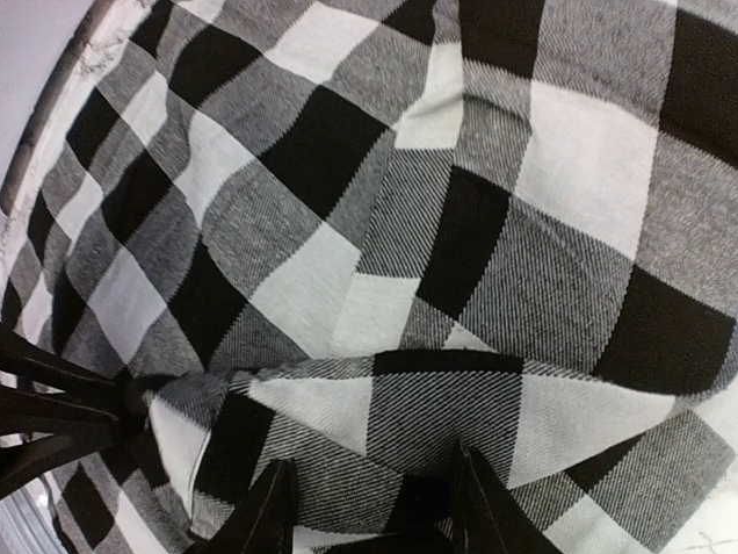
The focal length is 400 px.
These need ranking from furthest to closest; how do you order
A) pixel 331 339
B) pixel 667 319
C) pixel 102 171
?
1. pixel 102 171
2. pixel 331 339
3. pixel 667 319

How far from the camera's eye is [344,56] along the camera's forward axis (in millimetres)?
147

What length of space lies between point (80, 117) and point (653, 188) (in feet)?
0.963

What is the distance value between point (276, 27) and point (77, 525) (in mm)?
291

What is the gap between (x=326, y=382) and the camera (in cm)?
10.2

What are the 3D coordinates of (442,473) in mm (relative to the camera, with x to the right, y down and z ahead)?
(19, 51, 94)

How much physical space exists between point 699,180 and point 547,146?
0.048m

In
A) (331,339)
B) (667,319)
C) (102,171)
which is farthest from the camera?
(102,171)

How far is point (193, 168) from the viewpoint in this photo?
15.6 cm

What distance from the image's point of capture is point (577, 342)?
9.3 centimetres

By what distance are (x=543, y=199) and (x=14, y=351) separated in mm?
170

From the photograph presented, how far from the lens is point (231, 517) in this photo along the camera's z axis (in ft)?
0.213

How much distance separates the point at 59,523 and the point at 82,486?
5.6 cm

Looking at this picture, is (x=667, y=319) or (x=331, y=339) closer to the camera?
(x=667, y=319)

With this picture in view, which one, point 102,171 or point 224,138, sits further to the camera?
point 102,171

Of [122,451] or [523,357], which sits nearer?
[523,357]

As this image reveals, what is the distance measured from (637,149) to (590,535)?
0.354 ft

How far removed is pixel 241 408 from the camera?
10.4 cm

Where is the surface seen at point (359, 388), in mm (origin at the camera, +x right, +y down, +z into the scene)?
(-2, 29, 100)

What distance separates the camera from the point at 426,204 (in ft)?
0.383

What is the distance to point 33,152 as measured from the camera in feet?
0.797

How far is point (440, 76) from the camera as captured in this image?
0.110m

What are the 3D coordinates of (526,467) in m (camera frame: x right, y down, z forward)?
(0.040, 0.048, 0.089)
